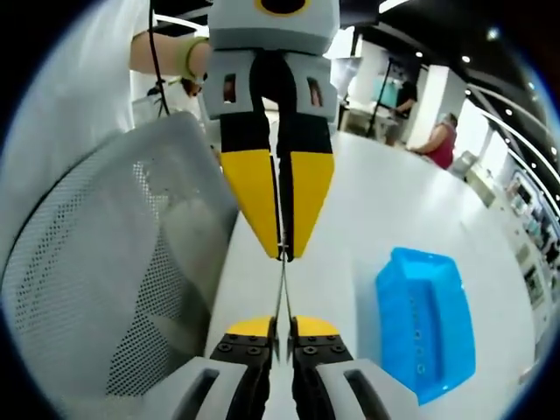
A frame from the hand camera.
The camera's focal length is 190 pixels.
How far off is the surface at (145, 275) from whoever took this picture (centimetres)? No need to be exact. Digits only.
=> 14
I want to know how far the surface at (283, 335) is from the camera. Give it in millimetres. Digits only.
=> 154
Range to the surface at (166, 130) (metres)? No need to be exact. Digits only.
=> 0.16
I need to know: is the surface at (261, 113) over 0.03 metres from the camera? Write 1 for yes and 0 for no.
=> 1
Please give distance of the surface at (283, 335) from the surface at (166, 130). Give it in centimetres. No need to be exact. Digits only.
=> 25
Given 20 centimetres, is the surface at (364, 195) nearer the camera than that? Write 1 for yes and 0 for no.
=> 0
